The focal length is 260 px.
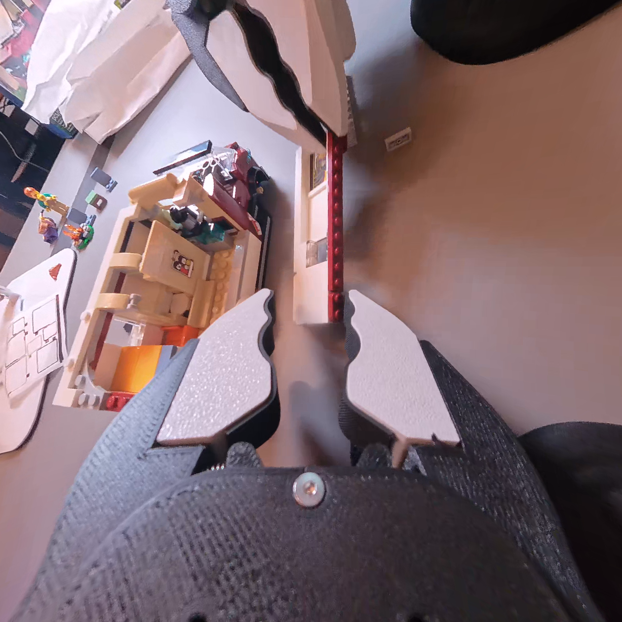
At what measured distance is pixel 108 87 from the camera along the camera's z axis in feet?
1.20

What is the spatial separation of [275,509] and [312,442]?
0.10m

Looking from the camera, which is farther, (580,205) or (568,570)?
(580,205)

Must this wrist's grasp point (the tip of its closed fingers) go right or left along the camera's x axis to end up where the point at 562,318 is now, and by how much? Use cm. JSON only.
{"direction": "right", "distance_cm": 10.7}

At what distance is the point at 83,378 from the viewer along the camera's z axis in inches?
4.96

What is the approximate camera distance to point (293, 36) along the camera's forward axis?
0.385 feet

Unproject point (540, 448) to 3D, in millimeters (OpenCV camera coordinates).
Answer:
(81, 49, 92)

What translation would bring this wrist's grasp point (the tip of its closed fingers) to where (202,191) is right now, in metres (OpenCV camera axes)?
(-0.060, -0.058, 0.002)

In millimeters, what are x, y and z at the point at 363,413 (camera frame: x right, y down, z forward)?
(14, 27, 68)

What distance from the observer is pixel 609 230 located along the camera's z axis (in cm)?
11.3

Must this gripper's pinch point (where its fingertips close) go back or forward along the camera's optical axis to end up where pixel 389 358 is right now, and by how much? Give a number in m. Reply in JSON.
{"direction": "back", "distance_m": 0.059}

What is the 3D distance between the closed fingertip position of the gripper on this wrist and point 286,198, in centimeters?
9.8

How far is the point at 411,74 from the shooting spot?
18.7cm

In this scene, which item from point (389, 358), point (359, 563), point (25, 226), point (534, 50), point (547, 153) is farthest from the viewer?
point (25, 226)

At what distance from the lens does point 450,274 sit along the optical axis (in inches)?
5.31

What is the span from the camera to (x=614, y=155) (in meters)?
0.12

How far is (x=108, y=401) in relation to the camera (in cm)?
11.6

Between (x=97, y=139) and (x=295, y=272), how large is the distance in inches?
15.57

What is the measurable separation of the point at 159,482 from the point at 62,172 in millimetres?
603

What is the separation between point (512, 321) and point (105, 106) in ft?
1.84

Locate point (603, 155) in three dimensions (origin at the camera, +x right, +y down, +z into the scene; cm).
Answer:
(13.7, -7.3, 12.3)

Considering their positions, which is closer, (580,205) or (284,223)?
(580,205)

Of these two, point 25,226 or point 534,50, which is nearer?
point 534,50

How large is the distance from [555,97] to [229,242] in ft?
0.66

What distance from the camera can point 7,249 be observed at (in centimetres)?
136.9

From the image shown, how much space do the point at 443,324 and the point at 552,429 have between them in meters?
0.06

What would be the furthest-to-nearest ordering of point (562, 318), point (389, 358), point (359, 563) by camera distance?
point (562, 318), point (389, 358), point (359, 563)
